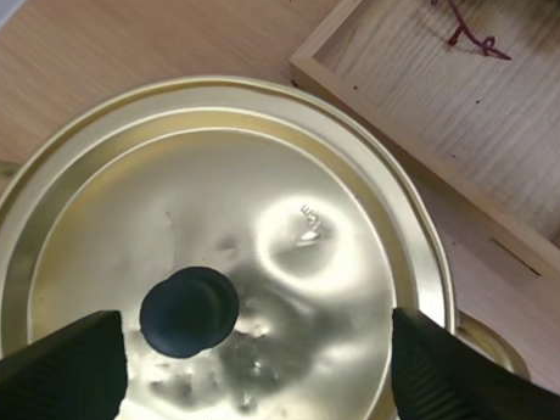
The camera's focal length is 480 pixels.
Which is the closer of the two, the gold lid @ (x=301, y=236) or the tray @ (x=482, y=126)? the gold lid
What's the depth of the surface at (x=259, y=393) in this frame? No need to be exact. 6 inches
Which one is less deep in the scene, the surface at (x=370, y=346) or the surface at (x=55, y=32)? the surface at (x=370, y=346)
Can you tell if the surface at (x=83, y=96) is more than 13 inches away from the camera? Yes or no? no
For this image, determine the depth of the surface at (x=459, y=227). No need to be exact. 9 inches
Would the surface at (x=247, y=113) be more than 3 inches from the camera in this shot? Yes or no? yes
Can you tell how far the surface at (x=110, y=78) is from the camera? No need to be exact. 10 inches
